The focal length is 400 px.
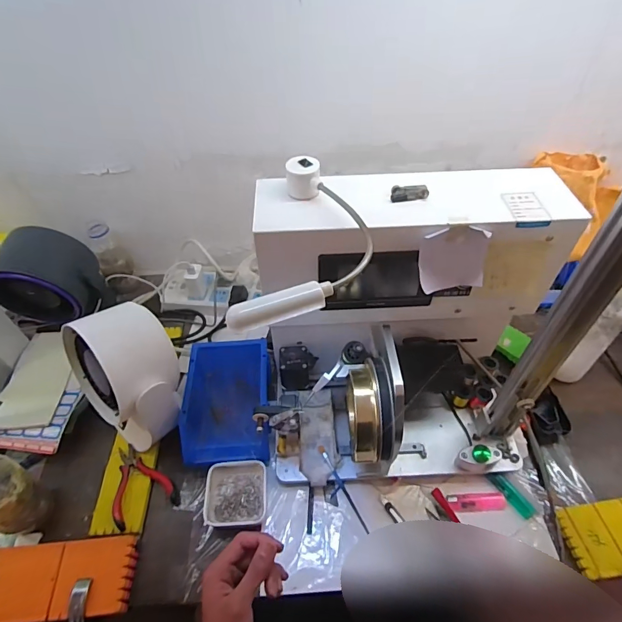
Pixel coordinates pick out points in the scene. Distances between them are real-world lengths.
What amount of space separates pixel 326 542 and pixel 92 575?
29.3 cm

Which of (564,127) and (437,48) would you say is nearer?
(437,48)

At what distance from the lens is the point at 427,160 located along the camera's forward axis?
0.731m

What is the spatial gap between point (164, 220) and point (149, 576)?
24.06 inches

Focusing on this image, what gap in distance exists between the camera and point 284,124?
27.80 inches

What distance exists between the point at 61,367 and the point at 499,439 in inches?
27.84

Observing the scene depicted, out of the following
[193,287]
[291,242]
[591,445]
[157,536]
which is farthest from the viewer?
[193,287]

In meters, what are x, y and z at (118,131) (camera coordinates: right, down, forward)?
(-0.346, -0.322, 0.722)

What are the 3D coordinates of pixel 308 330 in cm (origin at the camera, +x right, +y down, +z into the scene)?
(-0.4, 3.1, 63.7)

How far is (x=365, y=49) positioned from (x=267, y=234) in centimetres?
40.6

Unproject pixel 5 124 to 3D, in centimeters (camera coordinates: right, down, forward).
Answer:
(-50.8, -31.0, 67.0)

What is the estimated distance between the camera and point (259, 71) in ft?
2.153

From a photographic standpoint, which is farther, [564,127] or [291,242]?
[564,127]

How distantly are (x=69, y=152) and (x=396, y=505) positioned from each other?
2.602 ft

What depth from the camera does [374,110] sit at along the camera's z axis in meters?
0.682

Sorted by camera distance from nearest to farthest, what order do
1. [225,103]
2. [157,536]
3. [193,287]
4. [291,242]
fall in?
[291,242]
[157,536]
[225,103]
[193,287]

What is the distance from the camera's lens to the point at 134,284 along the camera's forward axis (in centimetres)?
87.0

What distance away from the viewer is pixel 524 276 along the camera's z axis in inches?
18.47

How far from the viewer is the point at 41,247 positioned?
67.1 cm

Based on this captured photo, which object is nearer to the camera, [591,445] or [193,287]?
[591,445]

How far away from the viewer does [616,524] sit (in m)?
0.518

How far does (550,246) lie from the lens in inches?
17.28

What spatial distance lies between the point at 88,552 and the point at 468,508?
1.634 ft
